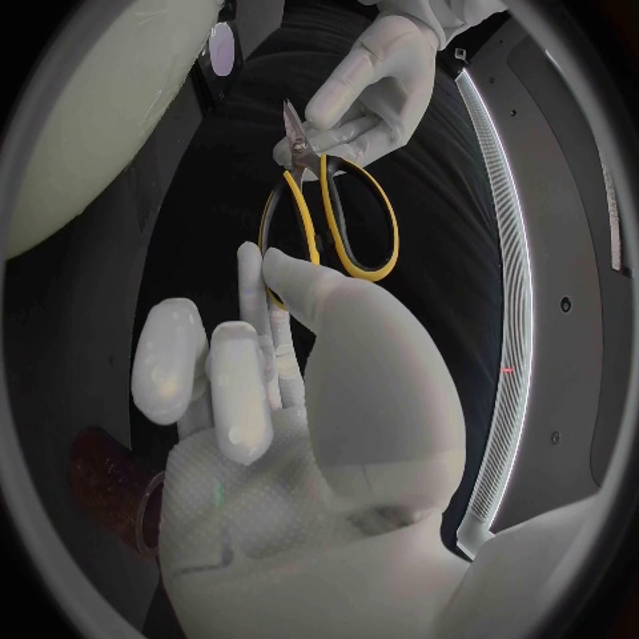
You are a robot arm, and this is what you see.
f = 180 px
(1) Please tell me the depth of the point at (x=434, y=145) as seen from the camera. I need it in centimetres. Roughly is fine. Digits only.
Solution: 79
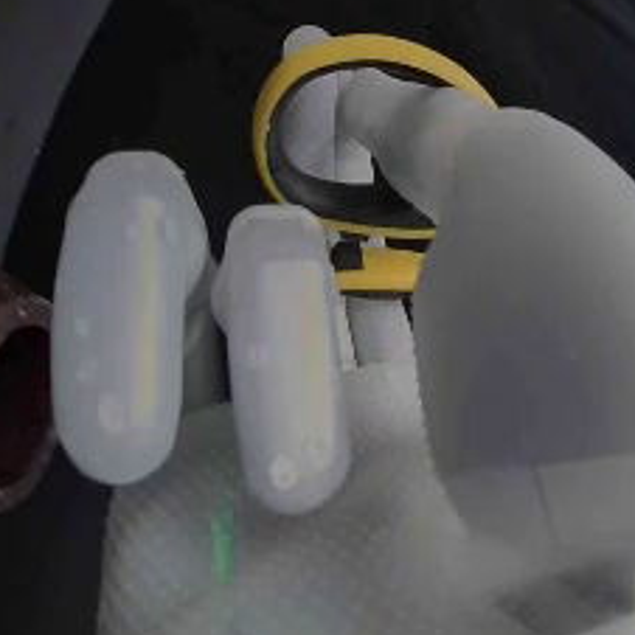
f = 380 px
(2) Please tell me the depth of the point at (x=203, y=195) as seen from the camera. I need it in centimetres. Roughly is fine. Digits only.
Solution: 55
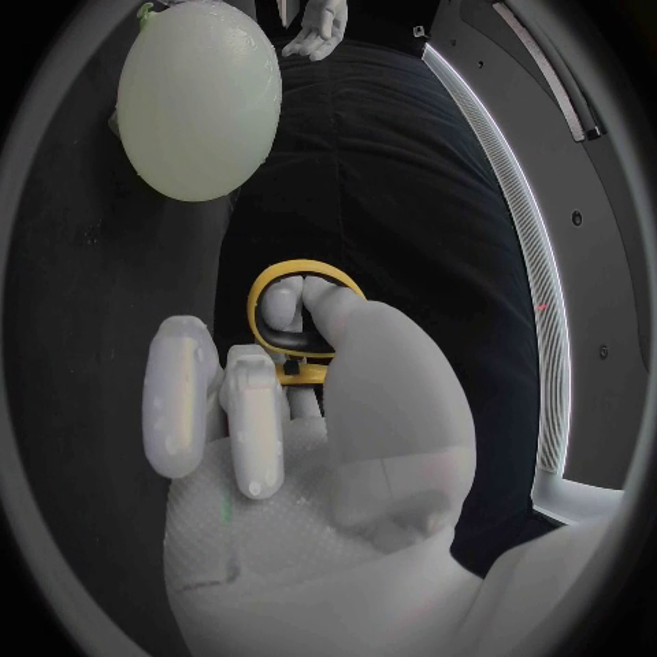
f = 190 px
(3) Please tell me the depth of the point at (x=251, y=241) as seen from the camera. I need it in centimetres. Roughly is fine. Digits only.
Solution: 65
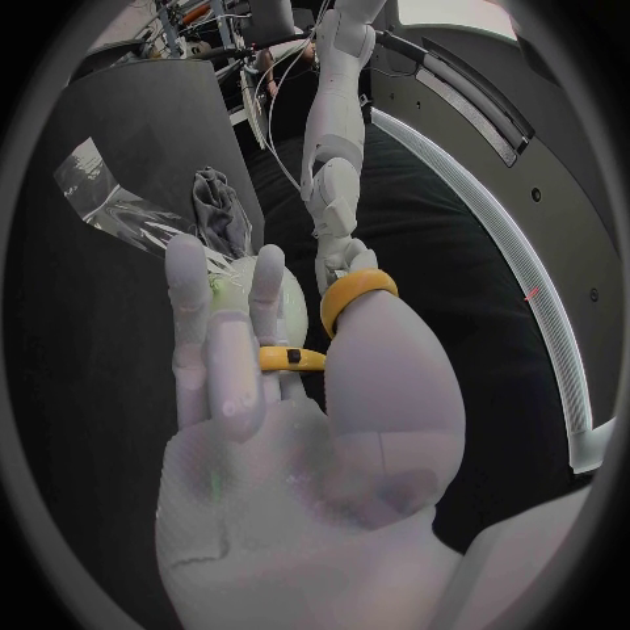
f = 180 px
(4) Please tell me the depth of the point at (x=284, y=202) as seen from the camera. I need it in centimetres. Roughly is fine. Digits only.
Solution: 139
